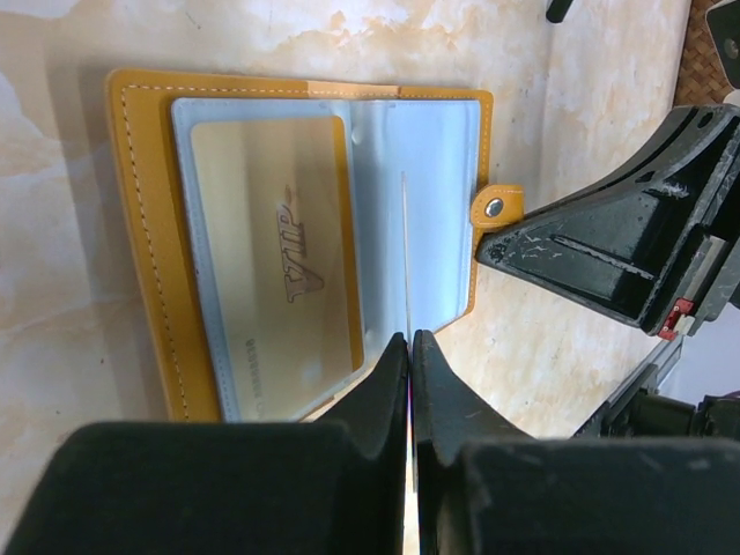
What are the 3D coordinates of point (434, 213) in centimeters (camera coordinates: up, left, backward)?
(2.6, -2.6, -19.9)

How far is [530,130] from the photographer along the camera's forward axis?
266mm

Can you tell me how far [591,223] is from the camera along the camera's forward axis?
0.215m

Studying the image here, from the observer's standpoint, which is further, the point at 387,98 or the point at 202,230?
the point at 387,98

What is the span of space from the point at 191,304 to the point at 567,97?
260 millimetres

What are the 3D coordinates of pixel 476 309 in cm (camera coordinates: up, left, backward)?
(-1.7, -5.6, -25.6)

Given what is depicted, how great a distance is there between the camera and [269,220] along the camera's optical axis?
0.474 feet

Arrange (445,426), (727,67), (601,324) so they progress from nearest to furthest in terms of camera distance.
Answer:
1. (445,426)
2. (727,67)
3. (601,324)

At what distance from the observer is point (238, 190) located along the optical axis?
0.445ft

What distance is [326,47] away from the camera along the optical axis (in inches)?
6.20

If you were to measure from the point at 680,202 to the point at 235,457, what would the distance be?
22.3 cm

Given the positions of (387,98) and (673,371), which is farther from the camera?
(673,371)

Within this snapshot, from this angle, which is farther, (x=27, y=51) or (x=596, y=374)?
(x=596, y=374)

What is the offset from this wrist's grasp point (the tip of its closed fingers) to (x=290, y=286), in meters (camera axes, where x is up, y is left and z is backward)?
(0.017, 0.037, -0.006)

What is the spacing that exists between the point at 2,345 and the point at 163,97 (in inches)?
2.49

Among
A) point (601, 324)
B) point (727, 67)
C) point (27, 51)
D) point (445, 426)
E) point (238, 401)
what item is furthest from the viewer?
point (601, 324)

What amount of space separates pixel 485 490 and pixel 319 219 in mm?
133

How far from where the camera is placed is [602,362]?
0.454 meters

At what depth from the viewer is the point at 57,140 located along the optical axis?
0.111 meters

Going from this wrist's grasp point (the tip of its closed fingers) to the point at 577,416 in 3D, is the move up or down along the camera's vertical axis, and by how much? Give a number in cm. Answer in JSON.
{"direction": "down", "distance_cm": 10.3}

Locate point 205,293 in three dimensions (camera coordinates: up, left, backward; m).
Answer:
(-0.004, 0.042, -0.134)

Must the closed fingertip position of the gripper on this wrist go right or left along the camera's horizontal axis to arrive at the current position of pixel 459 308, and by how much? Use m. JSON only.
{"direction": "right", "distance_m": 0.028}

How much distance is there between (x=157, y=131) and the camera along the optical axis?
4.68 inches

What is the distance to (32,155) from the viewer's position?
4.26 inches

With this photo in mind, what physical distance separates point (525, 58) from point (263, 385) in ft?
0.678

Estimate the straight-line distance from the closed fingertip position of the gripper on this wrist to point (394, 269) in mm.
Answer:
47

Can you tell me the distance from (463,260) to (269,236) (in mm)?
102
